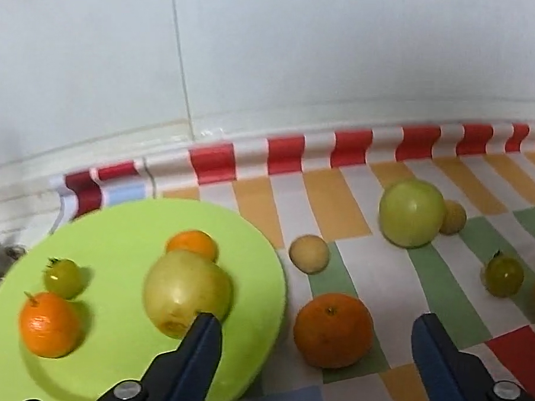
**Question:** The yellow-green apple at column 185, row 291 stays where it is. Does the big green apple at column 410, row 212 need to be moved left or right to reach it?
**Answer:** left

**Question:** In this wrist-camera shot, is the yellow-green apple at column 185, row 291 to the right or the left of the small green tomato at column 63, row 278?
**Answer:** right

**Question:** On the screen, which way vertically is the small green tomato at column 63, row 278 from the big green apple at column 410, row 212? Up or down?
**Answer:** down

